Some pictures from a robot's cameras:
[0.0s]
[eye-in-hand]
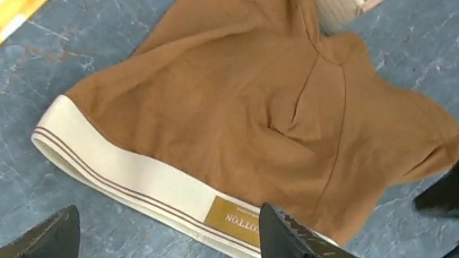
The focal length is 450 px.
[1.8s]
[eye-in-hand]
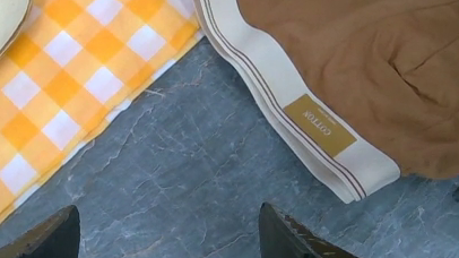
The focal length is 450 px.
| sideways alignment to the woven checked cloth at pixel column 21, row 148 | left by 121 mm |
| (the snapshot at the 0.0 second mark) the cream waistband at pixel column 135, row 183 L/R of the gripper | left |
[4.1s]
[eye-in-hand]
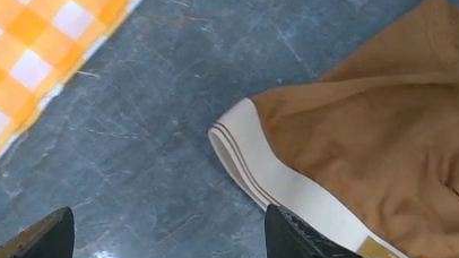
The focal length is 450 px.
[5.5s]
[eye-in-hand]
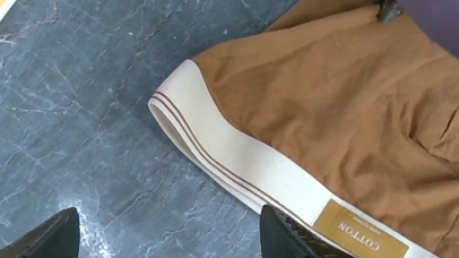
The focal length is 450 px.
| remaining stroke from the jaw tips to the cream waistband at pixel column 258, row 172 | 95 mm |
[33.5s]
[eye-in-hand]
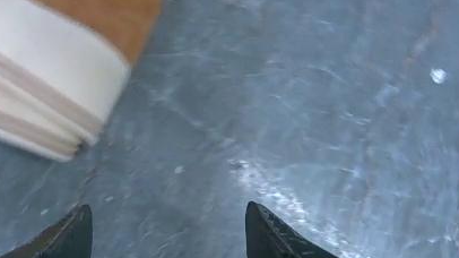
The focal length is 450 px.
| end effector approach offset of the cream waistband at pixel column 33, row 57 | 58 mm |
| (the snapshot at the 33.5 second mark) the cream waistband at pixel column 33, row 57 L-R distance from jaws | left by 52 mm |
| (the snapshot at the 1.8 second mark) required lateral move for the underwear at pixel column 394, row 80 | right |
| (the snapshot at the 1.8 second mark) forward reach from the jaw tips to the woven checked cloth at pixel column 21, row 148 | 157 mm |
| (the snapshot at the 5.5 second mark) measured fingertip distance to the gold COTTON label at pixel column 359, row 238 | 189 mm |
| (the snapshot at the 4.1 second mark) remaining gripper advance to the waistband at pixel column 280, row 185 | 108 mm |
